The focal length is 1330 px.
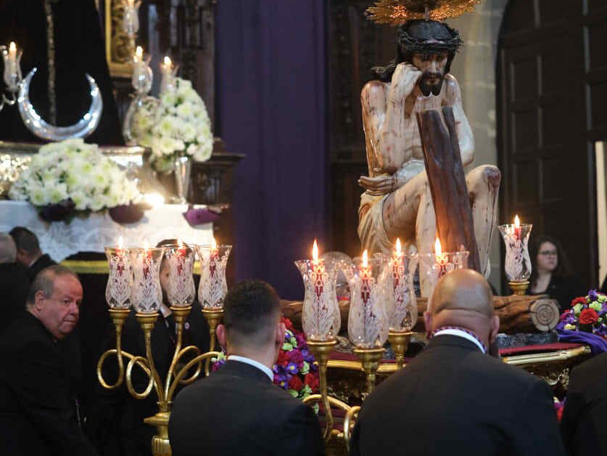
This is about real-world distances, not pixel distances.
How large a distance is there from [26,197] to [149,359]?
3.44m

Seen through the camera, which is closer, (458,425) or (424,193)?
(458,425)

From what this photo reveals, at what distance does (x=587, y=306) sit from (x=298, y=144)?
5.80 metres

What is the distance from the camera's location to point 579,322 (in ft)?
16.5

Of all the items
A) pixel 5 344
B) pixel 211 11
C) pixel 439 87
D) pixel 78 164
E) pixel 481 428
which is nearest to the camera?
pixel 481 428

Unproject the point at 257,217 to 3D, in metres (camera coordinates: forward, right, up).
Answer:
(10.51, -0.37, 0.08)

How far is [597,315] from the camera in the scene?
502 centimetres

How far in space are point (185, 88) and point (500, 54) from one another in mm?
3235

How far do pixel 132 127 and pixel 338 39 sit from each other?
8.70ft

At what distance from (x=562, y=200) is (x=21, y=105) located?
4.09 m

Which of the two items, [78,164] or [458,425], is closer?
[458,425]

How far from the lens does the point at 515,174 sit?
10.6 meters

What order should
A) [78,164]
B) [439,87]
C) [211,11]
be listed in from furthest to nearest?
[211,11], [78,164], [439,87]

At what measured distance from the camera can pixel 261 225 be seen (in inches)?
414

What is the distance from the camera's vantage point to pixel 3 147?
7907mm

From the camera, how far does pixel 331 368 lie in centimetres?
474

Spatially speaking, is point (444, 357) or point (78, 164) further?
point (78, 164)

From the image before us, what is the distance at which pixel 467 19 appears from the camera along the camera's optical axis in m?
10.6

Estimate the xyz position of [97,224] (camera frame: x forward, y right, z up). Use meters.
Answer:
(7.75, -1.19, 0.02)

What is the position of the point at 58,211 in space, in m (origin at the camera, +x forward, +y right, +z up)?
(7.46, -1.37, 0.09)

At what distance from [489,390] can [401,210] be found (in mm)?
2756

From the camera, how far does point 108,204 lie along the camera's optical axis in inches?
297

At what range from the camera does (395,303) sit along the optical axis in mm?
3807
